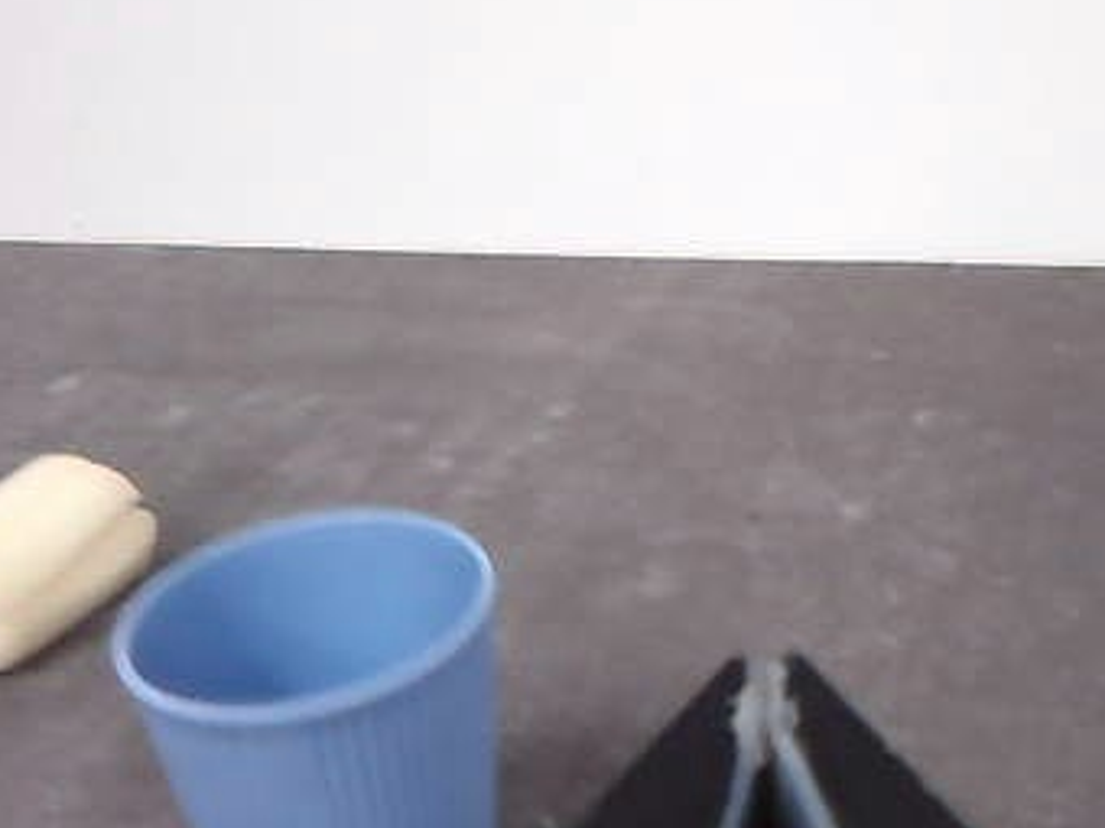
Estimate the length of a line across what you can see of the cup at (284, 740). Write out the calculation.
Real size ≈ 7.2 cm
Endpoints: (151, 740), (492, 740)
Size in the image = 492 - 151 = 341 px
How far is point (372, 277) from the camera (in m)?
0.83
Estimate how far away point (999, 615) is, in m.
0.49
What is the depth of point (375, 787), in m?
0.30
